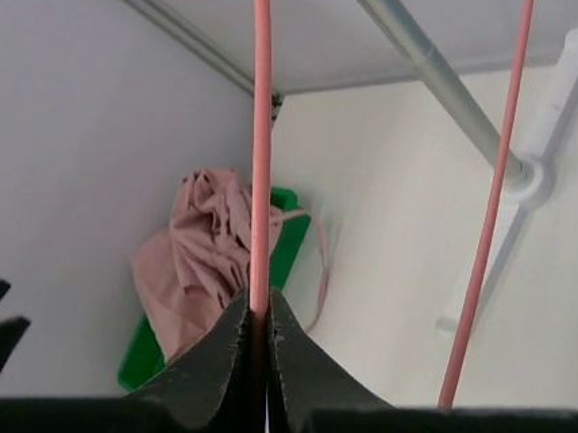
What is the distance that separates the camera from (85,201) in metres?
0.816

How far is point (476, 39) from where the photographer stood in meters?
0.660

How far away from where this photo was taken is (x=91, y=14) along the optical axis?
2.600 feet

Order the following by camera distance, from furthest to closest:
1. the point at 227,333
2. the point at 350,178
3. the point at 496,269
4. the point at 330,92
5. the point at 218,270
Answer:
1. the point at 330,92
2. the point at 350,178
3. the point at 218,270
4. the point at 496,269
5. the point at 227,333

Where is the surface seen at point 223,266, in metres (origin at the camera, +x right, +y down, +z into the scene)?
(-0.088, 0.067, 0.707)

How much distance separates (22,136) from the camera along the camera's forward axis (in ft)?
2.447

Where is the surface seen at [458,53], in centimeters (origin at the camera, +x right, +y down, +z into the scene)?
(22.0, -21.3, 69.8)

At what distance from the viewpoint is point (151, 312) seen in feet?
2.606

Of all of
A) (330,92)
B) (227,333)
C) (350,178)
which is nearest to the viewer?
(227,333)

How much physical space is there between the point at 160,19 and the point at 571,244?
679 mm

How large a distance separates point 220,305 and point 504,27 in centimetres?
48.6

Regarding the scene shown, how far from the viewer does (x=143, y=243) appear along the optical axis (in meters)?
0.886

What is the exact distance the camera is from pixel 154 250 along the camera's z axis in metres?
0.830

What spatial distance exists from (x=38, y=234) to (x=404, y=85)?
0.580m

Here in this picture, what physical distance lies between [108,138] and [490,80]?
22.19 inches

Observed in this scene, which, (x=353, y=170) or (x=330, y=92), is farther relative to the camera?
(x=330, y=92)

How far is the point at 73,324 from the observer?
0.820 metres

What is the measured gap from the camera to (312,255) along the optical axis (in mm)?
751

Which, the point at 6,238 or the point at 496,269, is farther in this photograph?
the point at 6,238

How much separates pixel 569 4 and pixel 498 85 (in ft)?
0.392

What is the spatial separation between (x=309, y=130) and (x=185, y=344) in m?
0.393

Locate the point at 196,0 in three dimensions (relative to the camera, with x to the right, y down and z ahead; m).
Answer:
(-0.141, -0.328, 0.801)

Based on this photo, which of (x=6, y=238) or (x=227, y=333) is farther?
(x=6, y=238)
